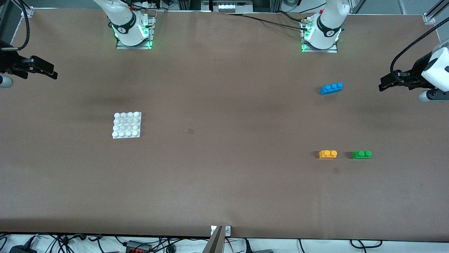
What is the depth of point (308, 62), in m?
1.228
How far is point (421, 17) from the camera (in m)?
1.329
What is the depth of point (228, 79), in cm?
120.5
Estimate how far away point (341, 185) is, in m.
1.024
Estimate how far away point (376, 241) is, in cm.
95.4
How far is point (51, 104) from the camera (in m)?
1.159
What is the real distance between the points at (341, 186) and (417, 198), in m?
0.330
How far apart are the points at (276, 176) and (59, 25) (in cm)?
145.4
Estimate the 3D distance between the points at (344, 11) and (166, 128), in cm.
98.5
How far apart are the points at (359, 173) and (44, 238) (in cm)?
140.3
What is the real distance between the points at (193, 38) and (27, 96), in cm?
90.7
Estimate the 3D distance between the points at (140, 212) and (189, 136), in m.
0.396
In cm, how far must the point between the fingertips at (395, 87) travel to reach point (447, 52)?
21.8
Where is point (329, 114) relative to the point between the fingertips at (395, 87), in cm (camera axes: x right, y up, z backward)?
0.0, -5.9, -43.9
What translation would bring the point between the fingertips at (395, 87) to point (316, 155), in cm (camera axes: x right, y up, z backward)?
-9.3, -25.7, -37.0
